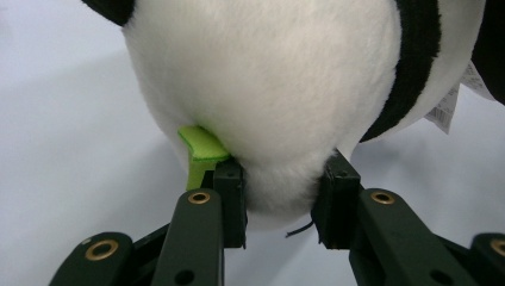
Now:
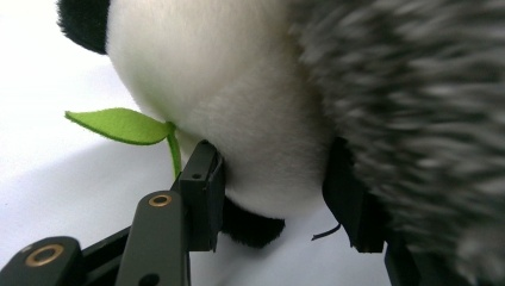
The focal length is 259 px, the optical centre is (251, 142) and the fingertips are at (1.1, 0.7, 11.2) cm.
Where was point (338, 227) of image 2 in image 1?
[310, 224]
